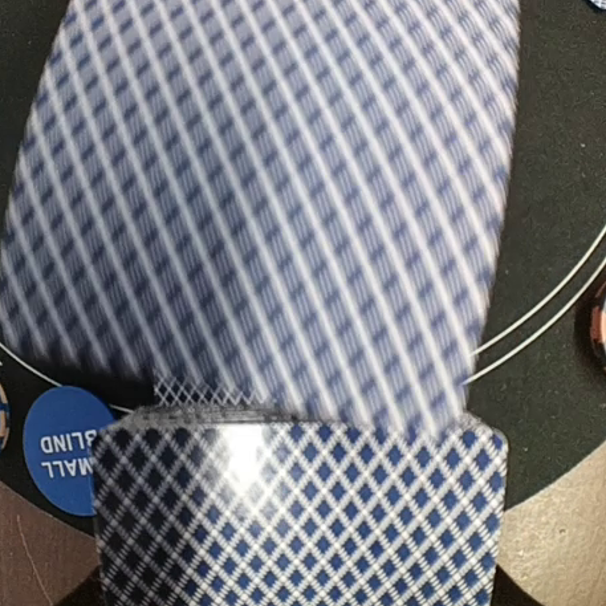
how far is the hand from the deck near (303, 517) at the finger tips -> around 4.1 centimeters
